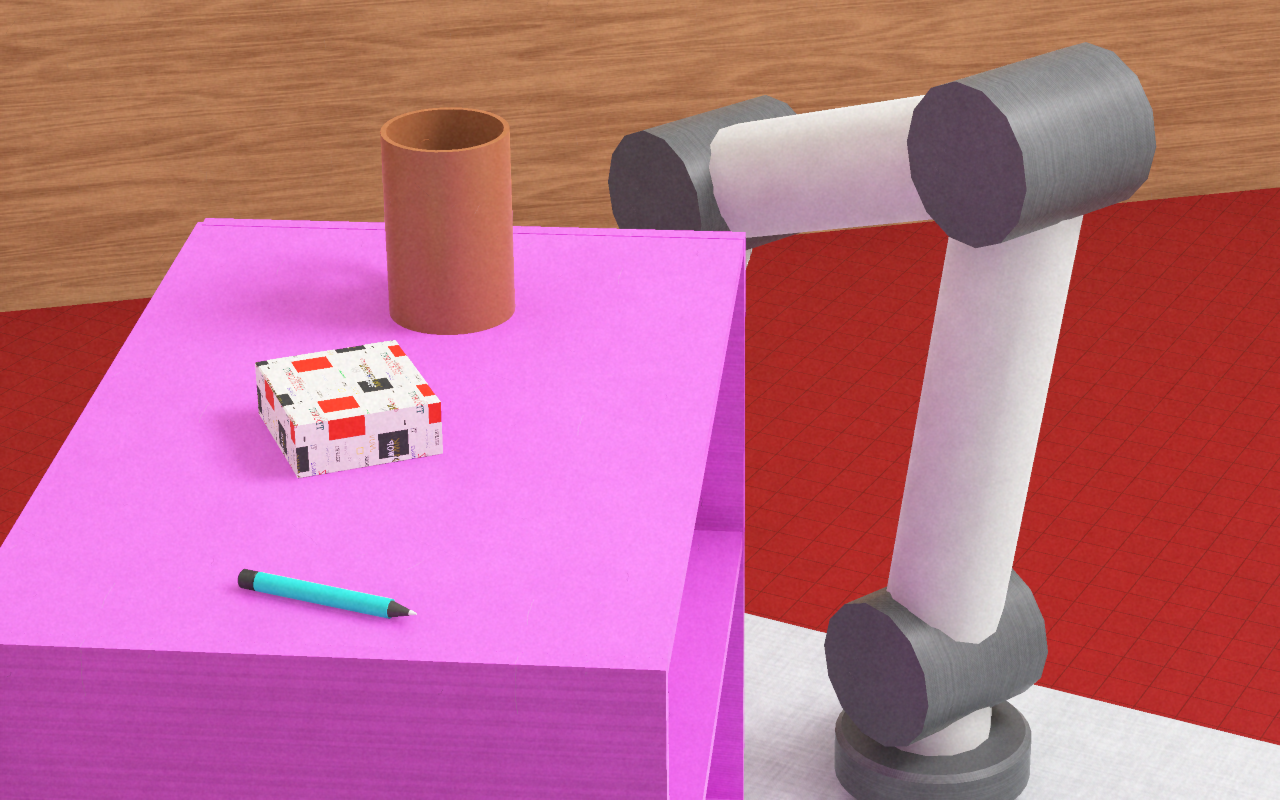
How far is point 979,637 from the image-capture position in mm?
1920

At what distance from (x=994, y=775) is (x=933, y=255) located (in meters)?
2.995

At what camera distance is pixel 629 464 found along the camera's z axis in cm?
153.0

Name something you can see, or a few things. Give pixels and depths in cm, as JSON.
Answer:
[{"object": "pen", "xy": [322, 594], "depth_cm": 139.9}, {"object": "box", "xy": [348, 408], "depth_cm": 152.3}]

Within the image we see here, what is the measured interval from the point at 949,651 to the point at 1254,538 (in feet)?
7.203

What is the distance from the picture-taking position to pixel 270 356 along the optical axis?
1.652 meters

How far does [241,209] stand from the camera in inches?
187.06

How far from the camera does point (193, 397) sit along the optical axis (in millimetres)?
1607

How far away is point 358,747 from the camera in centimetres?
138.0

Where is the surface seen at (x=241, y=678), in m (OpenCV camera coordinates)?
(-0.176, 0.123, 1.370)

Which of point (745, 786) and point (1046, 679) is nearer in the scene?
point (745, 786)

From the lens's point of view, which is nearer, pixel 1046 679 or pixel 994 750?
pixel 994 750

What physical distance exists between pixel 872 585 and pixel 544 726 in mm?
2577

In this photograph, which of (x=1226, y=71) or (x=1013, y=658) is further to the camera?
(x=1226, y=71)

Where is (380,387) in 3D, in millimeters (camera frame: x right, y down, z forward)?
(-129, -6, 1544)

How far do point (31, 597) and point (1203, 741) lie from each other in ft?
2.964

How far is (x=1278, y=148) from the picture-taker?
5.106 metres

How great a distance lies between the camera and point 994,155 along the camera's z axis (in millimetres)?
1716
